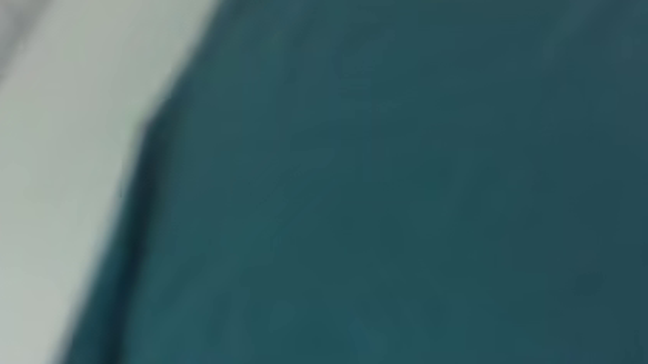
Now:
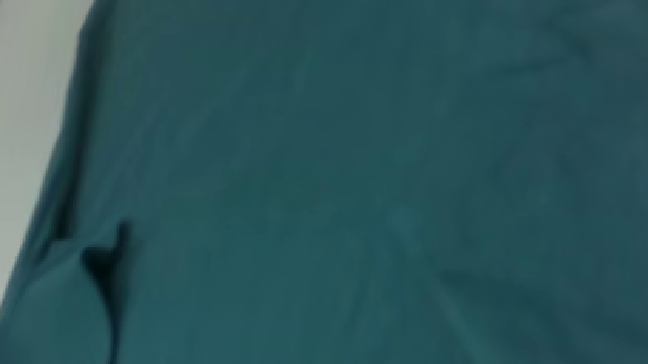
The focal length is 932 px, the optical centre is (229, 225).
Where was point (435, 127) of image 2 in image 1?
out of view
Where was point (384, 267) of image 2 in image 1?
out of view
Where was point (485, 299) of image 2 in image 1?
out of view
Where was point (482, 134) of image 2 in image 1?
out of view
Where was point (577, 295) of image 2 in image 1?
out of view
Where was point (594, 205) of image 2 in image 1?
out of view
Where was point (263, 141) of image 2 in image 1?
out of view
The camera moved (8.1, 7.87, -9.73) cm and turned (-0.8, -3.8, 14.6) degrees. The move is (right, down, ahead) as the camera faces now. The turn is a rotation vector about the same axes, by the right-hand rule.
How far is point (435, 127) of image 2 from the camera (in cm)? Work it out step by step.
Same point in image 1: out of view, so can't triangulate
Depth by eye: about 35.7 cm
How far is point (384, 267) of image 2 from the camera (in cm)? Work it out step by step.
Same point in image 1: out of view, so can't triangulate
Depth by eye: about 34.4 cm
